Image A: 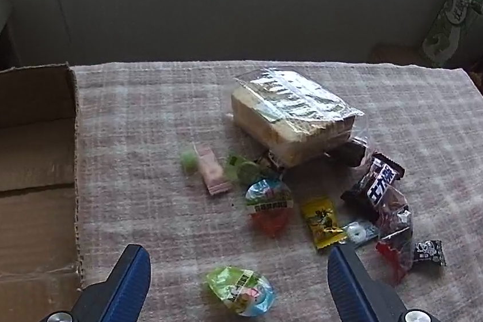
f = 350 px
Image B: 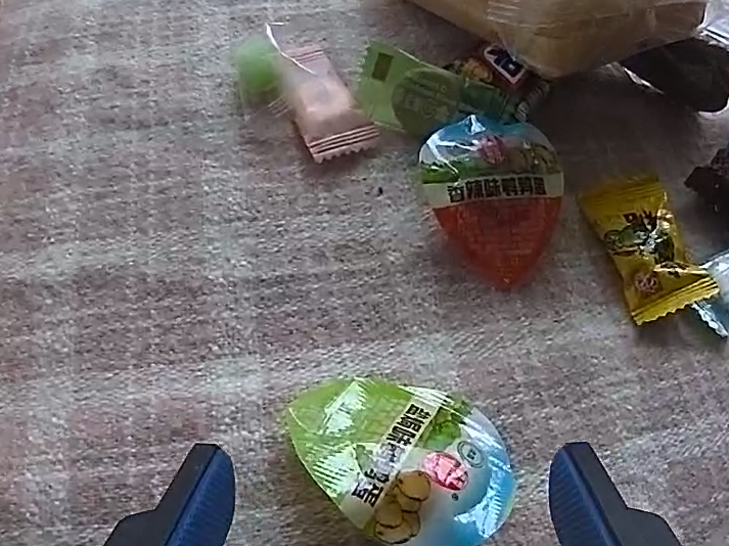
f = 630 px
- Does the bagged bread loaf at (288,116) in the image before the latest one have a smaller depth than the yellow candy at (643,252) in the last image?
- no
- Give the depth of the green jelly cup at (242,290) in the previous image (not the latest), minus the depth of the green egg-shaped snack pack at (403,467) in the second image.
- 11.8 centimetres
